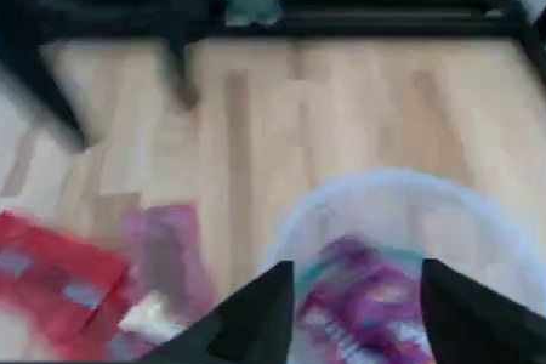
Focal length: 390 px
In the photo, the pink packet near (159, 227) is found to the left of the gripper.
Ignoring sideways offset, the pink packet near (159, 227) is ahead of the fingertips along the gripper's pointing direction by 0.172 m.
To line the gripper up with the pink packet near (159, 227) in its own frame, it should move 0.132 m to the left and 0.058 m down.
